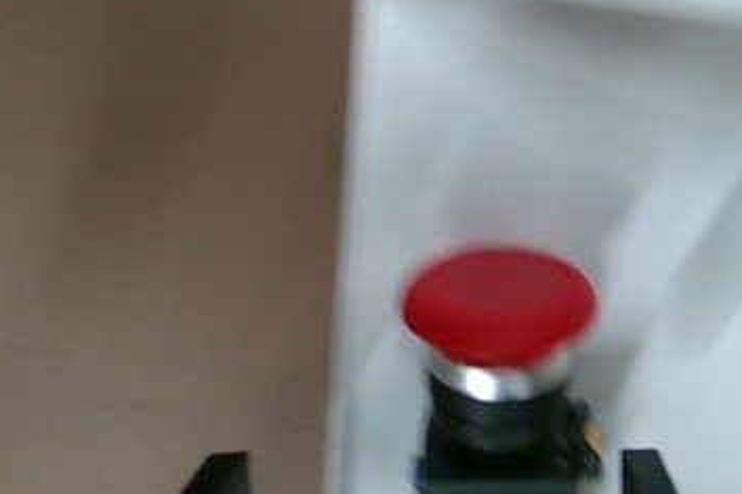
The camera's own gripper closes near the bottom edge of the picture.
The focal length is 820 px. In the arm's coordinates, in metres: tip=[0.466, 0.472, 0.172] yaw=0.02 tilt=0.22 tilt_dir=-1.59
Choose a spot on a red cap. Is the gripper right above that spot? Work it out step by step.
Red cap: pixel (490, 305)
Going straight down, the gripper lands at: (447, 338)
Offset right in the image ~ 0.012 m
Offset up in the image ~ 0.007 m
Image right, in the arm's axes = (cos(yaw), sin(yaw)) = (cos(0.02), sin(0.02)) = (1.000, 0.020)
Image up, in the arm's axes = (-sin(yaw), cos(yaw)) = (-0.020, 1.000)
Move = offset right * image right + offset up * image up = 0.012 * (1.000, 0.020) + 0.007 * (-0.020, 1.000) = (0.012, 0.007) m
Target = tip + move = (0.466, 0.472) + (0.012, 0.007) = (0.478, 0.479) m
Distance to move = sqrt(0.012**2 + 0.007**2) = 0.014 m
Lined up (within 0.02 m)? 0.014 < 0.02, so yes
